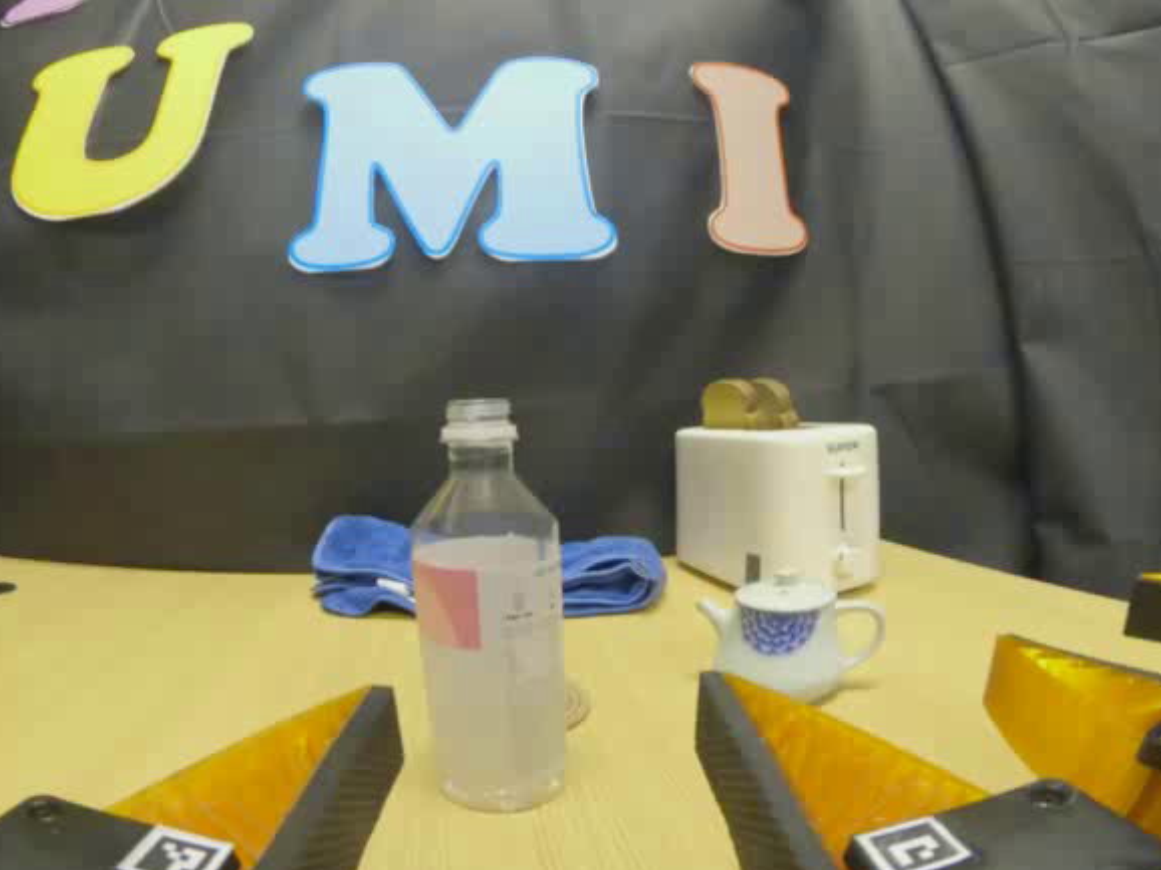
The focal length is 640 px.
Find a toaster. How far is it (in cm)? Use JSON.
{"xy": [778, 487], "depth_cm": 53.4}
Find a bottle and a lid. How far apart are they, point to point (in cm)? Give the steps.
Bottle: pixel (483, 563), depth ≈ 24.4 cm
Lid: pixel (778, 593), depth ≈ 34.5 cm
Difference across the image ≈ 17.3 cm
Depth difference = 34.5 − 24.4 = 10.1 cm
Total distance = √(difference across the image² + depth difference²) = √(17.3² + 10.1²) = 20.0 cm
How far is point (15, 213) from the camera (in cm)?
65.7
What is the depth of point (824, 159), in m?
0.751
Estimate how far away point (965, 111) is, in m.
0.722
